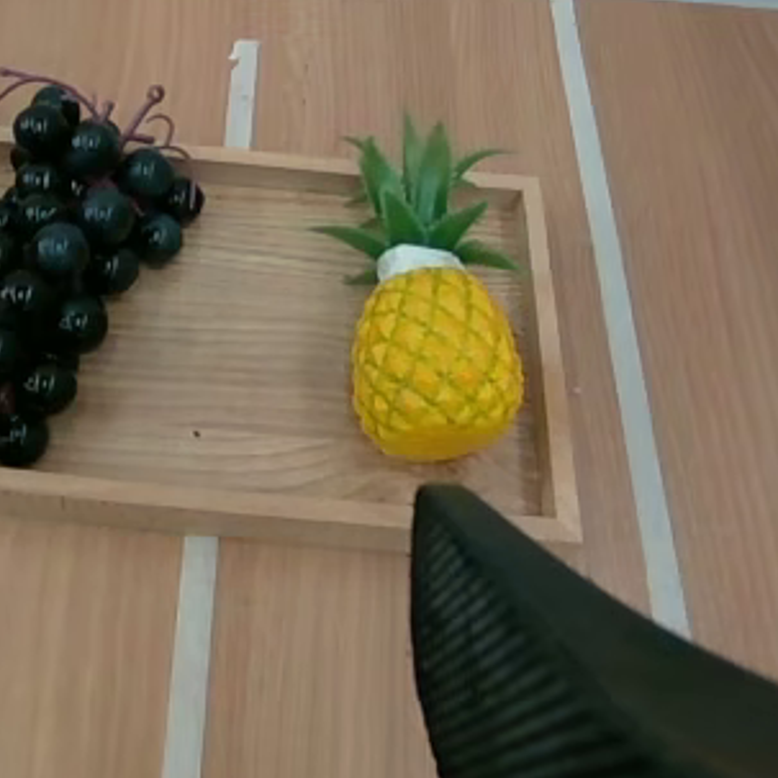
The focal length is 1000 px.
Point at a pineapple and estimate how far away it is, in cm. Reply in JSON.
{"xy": [432, 353], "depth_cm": 32.8}
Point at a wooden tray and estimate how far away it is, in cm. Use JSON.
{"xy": [209, 427], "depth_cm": 37.0}
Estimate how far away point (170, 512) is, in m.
0.34
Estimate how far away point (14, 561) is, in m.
0.35
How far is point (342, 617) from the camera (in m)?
0.34
